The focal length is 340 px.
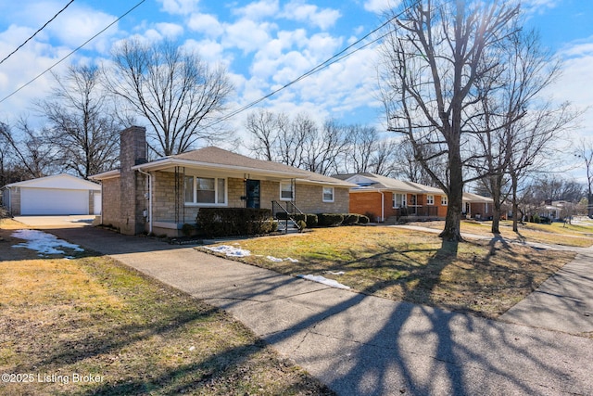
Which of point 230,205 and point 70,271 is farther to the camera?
point 230,205

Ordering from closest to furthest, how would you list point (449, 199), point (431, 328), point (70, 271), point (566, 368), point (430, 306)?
1. point (566, 368)
2. point (431, 328)
3. point (430, 306)
4. point (70, 271)
5. point (449, 199)

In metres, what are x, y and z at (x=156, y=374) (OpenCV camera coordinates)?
(-1.17, 1.46, 2.82)

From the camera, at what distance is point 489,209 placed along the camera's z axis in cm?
4528

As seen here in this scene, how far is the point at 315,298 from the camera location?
17.5 feet

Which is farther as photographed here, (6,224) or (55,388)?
(6,224)

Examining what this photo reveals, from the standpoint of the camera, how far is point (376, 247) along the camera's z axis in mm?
11484

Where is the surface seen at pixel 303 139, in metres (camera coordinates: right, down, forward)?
(0.98, -8.25, 48.06)

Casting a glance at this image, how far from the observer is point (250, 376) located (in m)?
2.87

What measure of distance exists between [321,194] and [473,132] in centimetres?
975

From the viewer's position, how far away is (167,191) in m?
13.3

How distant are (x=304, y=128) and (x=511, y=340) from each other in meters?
45.4

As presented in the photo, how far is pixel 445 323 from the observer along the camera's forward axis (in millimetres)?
4398

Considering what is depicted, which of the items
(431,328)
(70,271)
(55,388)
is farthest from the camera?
(70,271)

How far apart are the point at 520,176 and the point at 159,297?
70.4 ft

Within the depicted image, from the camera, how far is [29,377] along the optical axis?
2705 mm

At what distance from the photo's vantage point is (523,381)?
9.53 ft

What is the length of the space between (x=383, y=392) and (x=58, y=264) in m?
7.30

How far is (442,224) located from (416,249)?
46.3 feet

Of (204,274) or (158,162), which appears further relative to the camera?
(158,162)

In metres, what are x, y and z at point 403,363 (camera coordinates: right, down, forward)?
(1.01, 1.55, 3.20)

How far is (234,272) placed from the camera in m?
7.05

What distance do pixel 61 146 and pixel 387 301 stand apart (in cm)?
4012
